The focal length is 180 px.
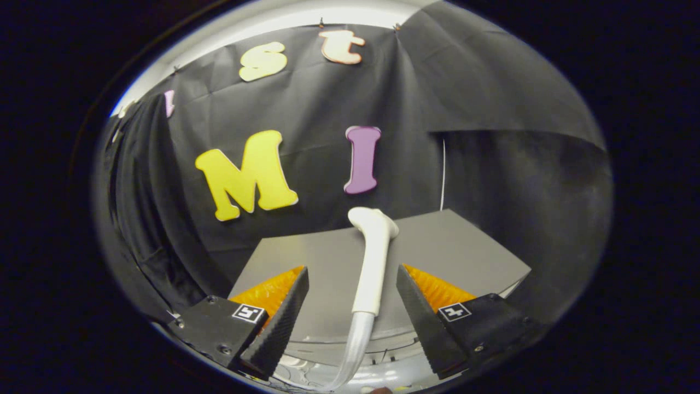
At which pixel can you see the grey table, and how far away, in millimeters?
(465, 251), 266 millimeters

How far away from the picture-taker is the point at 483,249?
25.4 centimetres

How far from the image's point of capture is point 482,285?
0.574 feet

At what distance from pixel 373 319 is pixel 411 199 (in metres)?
0.64

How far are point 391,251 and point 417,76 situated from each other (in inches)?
27.71

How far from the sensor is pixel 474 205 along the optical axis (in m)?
0.54

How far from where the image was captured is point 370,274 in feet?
0.65

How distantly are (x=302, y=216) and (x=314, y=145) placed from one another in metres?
0.31

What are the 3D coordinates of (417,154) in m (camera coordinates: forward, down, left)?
(0.647, -0.205, -0.247)

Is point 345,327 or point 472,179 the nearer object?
point 345,327

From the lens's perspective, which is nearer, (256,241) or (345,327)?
(345,327)

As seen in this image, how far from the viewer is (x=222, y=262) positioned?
59.4 cm

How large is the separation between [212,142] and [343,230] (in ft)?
1.88

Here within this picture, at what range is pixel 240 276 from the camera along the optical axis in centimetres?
25.8

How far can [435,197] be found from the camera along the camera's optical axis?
0.71 meters

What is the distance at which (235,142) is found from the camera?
471mm

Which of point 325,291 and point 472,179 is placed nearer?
point 325,291

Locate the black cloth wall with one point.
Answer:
[493,109]

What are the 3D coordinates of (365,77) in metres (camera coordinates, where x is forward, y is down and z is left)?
(0.518, -0.538, -0.040)
